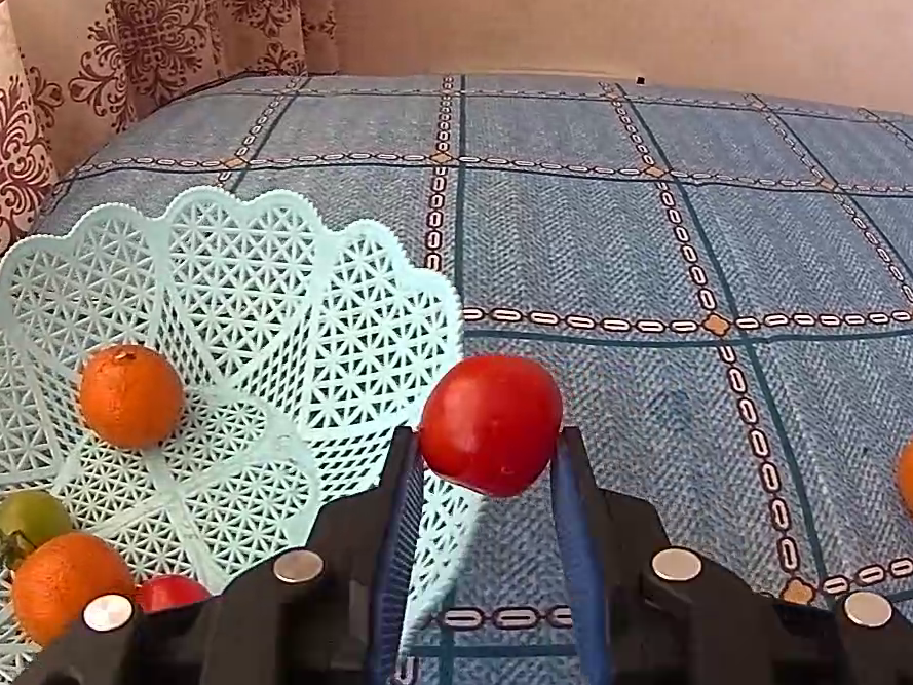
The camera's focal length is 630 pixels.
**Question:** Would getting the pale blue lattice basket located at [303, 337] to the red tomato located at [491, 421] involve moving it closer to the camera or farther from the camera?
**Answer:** closer

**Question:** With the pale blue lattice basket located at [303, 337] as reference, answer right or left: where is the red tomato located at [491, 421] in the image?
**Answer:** right

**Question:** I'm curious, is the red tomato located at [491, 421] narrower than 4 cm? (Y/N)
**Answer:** Y

